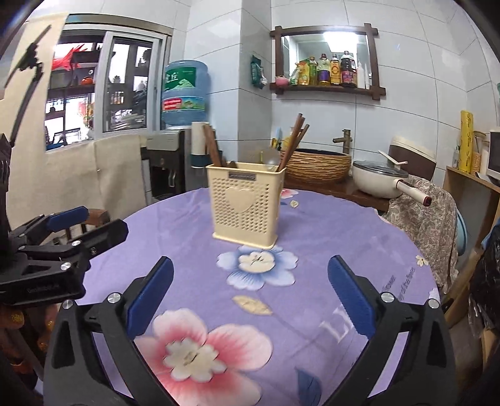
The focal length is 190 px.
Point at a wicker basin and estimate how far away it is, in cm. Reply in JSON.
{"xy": [308, 165], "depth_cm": 82.7}
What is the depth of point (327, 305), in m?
0.22
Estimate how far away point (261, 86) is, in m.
1.02
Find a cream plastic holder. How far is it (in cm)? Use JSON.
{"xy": [245, 195], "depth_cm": 34.6}
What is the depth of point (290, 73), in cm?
111.2
